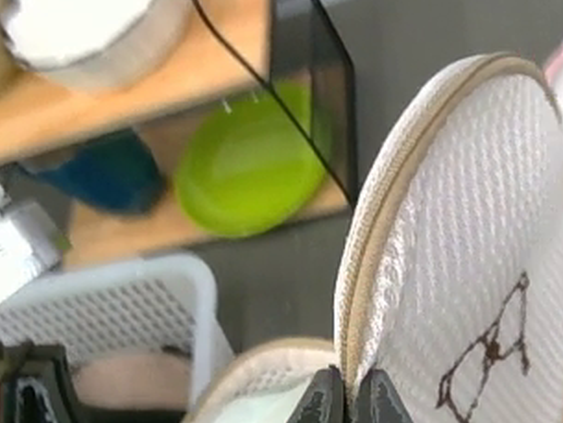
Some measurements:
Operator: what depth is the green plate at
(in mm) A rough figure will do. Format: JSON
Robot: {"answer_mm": 648}
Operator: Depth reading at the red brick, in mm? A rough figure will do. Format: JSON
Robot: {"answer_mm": null}
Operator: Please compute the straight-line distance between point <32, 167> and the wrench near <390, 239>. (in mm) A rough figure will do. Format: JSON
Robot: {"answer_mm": null}
